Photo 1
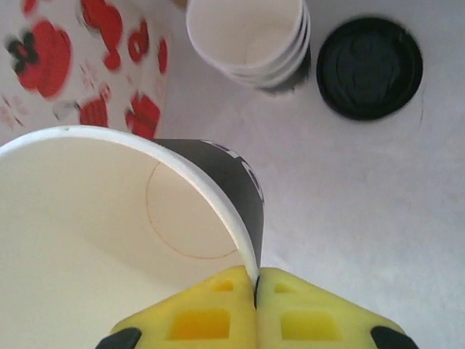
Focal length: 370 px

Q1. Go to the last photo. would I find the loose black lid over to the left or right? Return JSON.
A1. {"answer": "right"}

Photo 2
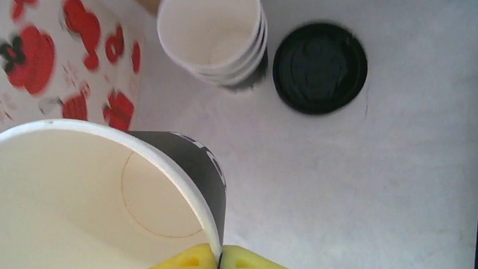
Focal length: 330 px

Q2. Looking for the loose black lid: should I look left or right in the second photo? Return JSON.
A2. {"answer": "right"}

